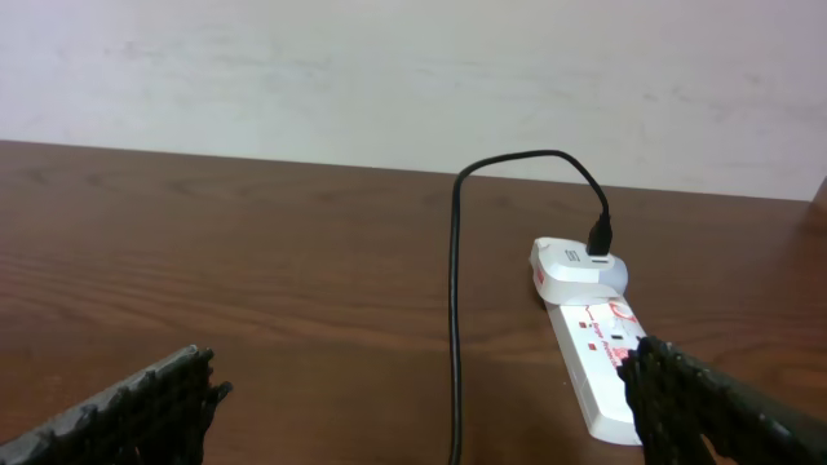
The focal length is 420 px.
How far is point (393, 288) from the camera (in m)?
0.383
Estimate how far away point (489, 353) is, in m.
0.321
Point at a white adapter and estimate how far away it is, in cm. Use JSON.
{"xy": [582, 282], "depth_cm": 33.0}
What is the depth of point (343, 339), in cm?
32.8
